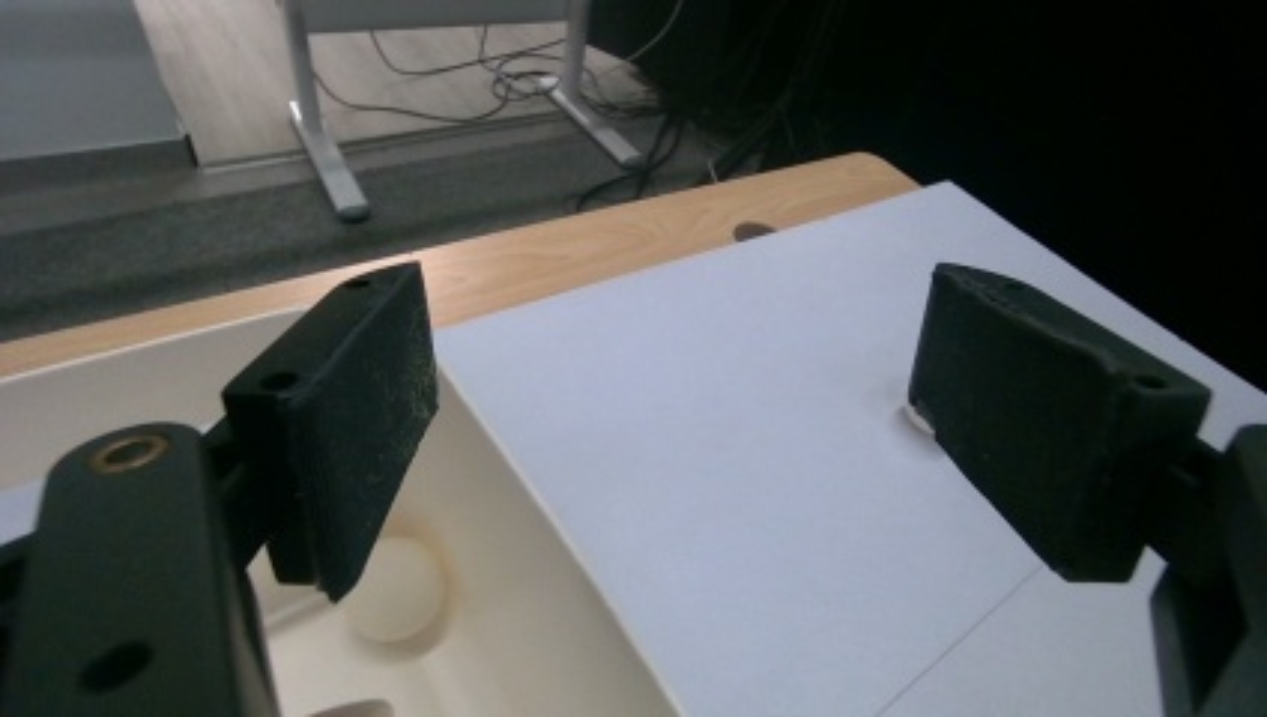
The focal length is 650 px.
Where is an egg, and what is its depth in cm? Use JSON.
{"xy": [395, 590], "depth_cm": 27.4}
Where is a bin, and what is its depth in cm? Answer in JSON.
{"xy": [569, 584], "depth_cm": 16.5}
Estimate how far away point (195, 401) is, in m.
0.192
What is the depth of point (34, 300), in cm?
120.5
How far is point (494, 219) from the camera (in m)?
1.632
